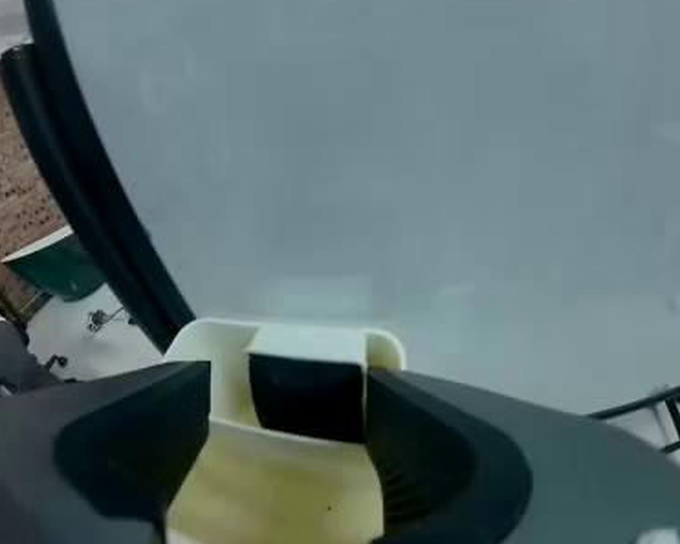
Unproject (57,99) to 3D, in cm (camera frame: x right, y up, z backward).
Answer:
(-10.9, 6.5, -6.0)

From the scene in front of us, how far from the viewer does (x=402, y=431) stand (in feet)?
0.247

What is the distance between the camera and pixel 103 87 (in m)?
0.060

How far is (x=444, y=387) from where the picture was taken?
0.077 m

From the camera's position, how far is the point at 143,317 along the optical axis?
12.9 centimetres

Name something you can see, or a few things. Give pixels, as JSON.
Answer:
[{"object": "dark eraser", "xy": [308, 396]}, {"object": "box", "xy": [281, 491]}]

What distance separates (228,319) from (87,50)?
0.130 metres

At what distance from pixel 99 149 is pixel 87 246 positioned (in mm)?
51

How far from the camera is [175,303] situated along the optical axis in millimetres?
127

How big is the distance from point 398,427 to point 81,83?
6.20 inches

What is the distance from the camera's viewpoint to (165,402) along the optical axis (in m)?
0.061

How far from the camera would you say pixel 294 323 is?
0.414 feet

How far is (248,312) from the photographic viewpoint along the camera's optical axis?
0.410 ft

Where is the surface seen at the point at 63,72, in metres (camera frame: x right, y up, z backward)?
(-0.100, 0.072, -0.054)
